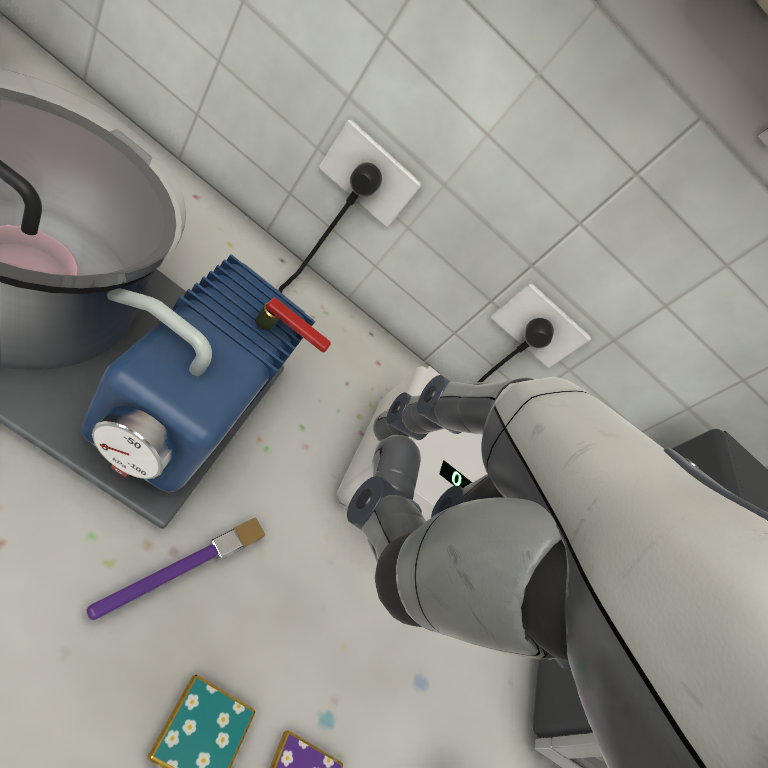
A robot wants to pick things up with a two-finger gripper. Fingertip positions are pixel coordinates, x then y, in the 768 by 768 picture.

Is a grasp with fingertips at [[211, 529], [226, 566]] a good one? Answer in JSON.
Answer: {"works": true}

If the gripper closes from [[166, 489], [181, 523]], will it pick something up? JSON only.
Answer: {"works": false, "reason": "misses"}

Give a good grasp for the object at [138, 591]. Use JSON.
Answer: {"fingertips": [[175, 548], [192, 584]]}

